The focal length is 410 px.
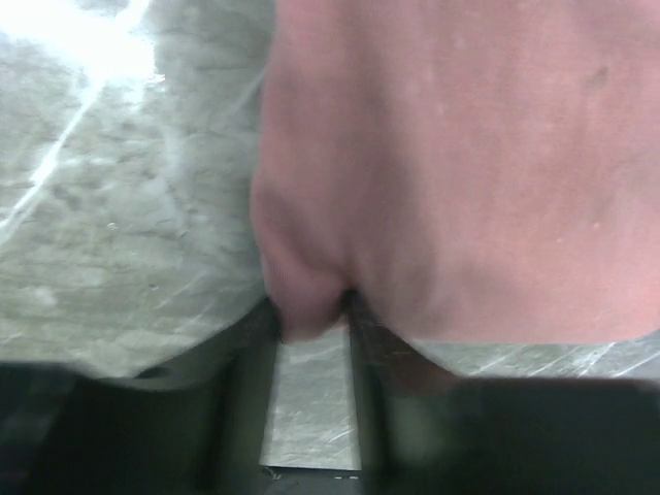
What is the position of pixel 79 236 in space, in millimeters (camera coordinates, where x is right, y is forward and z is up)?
(-76, 122, 4)

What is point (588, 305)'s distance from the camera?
6.07 inches

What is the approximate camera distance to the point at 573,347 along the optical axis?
20.7 centimetres

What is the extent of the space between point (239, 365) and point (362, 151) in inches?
2.53

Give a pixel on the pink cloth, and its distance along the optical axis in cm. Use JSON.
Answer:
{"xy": [464, 155], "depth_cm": 11.2}

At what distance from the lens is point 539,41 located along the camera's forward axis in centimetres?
9.6

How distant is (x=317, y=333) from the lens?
0.494ft

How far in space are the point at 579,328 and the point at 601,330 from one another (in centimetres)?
1.1

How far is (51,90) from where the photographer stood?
97 millimetres

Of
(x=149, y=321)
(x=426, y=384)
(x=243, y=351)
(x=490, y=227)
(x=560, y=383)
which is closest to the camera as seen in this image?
(x=560, y=383)

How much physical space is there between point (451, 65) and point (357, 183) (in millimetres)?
39

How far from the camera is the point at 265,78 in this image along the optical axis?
4.03 inches

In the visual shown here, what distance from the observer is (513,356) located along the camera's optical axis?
0.665 feet

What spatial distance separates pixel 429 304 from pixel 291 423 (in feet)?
0.353

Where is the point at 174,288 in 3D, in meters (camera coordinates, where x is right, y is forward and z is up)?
(-0.054, 0.140, -0.013)

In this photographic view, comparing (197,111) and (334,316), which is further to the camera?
(334,316)

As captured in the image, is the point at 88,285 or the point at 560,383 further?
the point at 88,285

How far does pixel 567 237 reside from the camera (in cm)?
13.4
